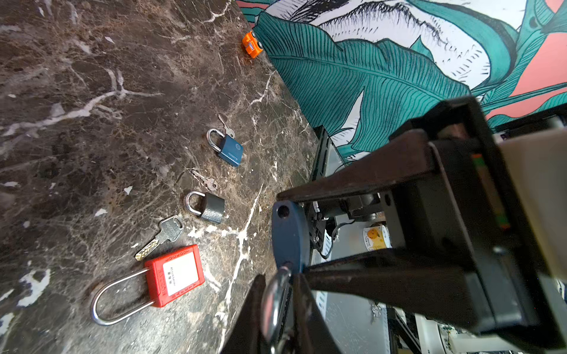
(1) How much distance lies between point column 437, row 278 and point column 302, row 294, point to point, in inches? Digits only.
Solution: 2
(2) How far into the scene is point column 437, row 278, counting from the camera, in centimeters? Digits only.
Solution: 8
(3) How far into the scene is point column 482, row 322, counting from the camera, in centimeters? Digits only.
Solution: 7
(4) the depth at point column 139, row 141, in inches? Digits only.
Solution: 9
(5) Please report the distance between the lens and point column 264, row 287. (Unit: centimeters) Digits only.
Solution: 8
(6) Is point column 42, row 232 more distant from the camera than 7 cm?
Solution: yes
